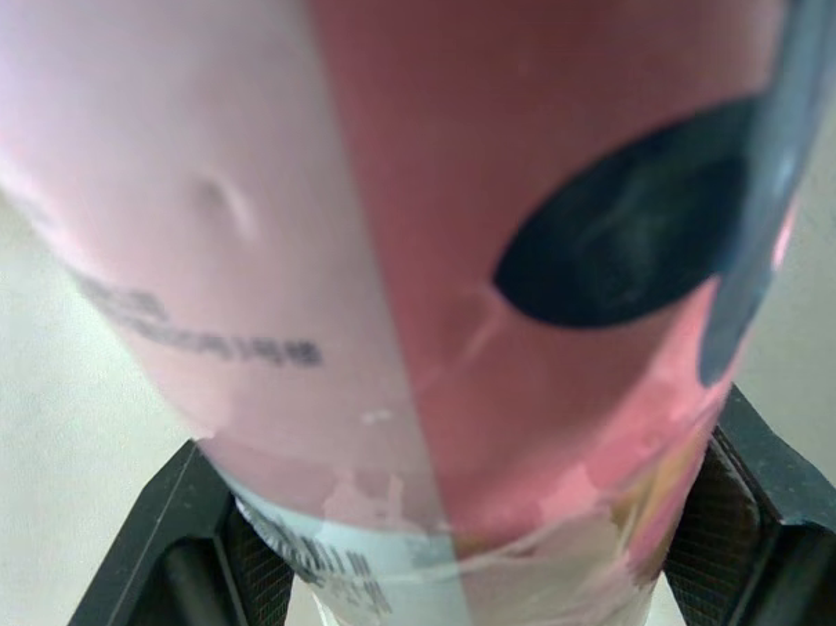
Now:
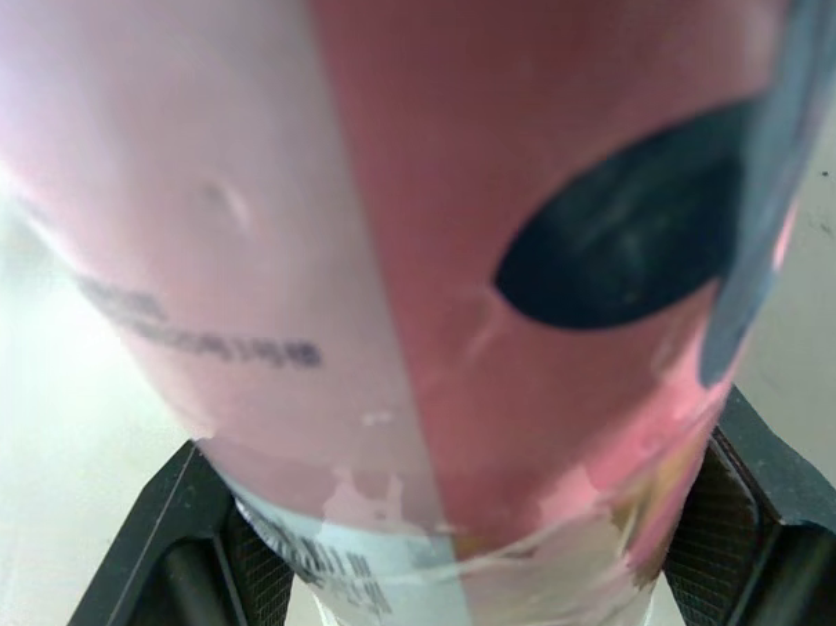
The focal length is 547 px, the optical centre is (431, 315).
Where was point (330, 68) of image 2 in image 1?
moved
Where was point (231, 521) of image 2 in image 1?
on the gripper
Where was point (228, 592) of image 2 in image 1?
on the gripper
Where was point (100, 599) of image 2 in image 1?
on the gripper
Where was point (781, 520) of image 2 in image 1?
on the gripper
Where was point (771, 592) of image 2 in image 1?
on the gripper
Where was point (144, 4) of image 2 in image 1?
out of view
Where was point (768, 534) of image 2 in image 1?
on the gripper
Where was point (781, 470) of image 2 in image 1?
on the gripper
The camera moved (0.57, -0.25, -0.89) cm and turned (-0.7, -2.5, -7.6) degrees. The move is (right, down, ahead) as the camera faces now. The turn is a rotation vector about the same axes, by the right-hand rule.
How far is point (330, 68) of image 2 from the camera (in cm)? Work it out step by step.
Same point in image 1: it moved, so can't triangulate
Depth ≈ 3.7 cm
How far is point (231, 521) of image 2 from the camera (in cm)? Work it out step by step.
Same point in image 1: it moves with the camera, so can't triangulate
Depth ≈ 6.2 cm
